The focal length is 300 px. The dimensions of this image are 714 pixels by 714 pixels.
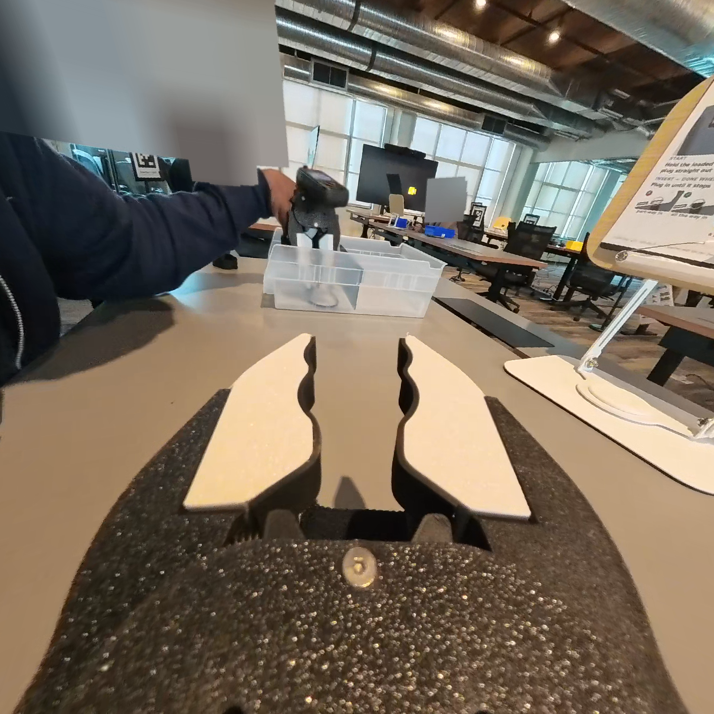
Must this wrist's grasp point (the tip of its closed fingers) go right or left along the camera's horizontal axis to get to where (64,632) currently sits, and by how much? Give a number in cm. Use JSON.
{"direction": "left", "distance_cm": 4.5}

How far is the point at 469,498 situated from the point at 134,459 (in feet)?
0.738

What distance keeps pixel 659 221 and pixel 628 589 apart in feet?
1.627

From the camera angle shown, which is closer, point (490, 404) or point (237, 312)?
point (490, 404)

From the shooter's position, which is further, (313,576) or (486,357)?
(486,357)

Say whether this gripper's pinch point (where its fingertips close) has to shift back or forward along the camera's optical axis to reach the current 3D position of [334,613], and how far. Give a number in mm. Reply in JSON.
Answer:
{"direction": "back", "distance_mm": 100}

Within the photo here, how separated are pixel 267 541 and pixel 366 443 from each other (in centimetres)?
19.8

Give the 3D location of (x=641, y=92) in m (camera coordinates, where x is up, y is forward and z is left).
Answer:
(4.037, 4.570, -4.337)

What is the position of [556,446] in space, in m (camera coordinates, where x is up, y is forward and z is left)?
(-0.084, 0.280, -0.186)

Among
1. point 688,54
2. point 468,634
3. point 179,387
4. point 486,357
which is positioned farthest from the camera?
point 688,54

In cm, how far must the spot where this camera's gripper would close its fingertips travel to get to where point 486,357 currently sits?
34.9

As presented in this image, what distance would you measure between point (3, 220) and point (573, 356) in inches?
27.58

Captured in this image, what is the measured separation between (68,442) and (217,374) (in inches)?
4.75

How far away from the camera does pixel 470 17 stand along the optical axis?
381.3cm

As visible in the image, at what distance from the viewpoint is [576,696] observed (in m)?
0.038

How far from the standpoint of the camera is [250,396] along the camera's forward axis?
90 millimetres

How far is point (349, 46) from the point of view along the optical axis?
4.195m

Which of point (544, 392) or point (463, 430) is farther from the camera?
point (544, 392)

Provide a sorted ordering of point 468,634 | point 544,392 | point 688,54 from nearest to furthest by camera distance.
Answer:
point 468,634, point 544,392, point 688,54

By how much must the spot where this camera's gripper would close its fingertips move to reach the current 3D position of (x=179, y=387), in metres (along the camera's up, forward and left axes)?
(-0.036, 0.132, 0.165)

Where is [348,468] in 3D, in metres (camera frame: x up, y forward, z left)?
(-0.083, 0.222, 0.006)

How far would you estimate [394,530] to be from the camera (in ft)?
0.607

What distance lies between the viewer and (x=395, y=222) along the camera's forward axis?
12.839 ft

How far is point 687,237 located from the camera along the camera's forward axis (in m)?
0.339

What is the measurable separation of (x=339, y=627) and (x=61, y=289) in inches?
19.48

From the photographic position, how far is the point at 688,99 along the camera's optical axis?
36.6 cm

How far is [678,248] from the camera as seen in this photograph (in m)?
0.344
